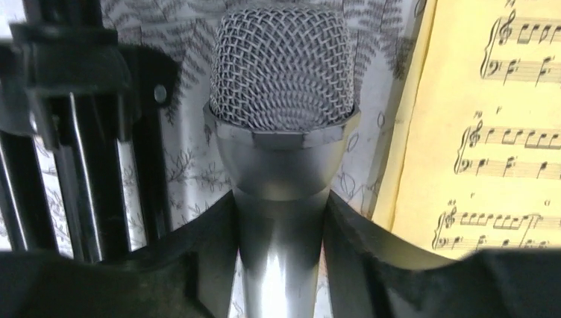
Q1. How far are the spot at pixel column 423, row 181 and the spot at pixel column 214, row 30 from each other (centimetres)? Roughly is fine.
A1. roughly 11 cm

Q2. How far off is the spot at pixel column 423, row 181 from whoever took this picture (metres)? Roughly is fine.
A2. roughly 0.14 m

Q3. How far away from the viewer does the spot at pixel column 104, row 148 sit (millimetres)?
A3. roughly 85 mm

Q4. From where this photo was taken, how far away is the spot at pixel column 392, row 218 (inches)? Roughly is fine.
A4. roughly 6 in

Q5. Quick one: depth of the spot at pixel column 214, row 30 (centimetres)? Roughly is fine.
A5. roughly 13 cm

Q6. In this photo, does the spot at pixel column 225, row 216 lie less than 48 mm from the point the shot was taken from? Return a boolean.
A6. false

